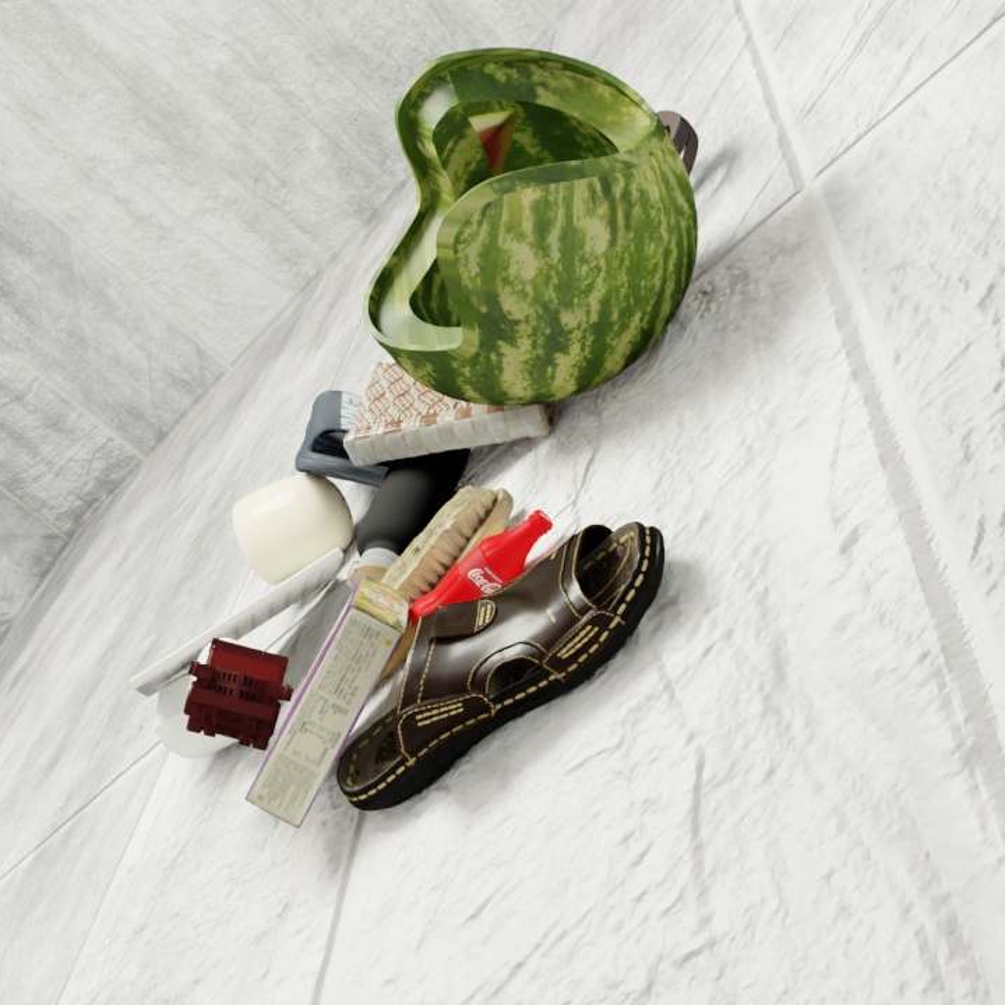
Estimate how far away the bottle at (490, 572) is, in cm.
88.2
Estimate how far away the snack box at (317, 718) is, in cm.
86.0
